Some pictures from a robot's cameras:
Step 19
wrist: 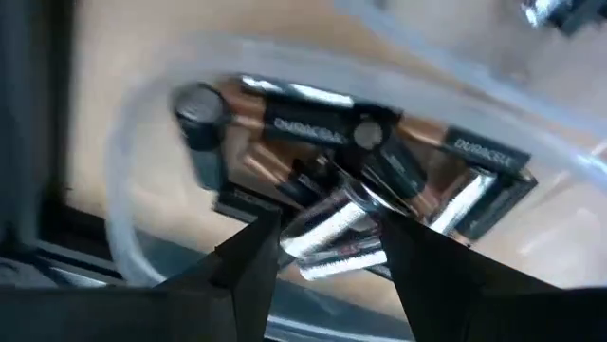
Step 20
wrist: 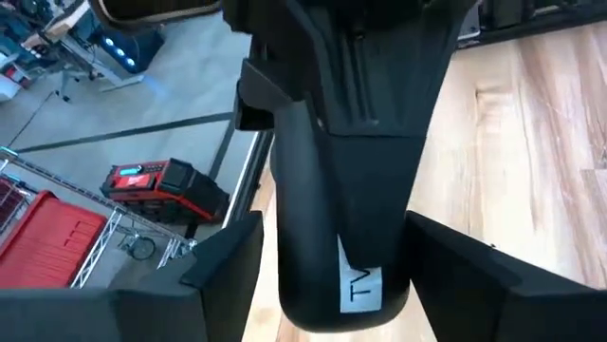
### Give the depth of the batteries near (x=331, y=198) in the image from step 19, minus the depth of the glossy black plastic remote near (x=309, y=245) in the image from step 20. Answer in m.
0.024 m

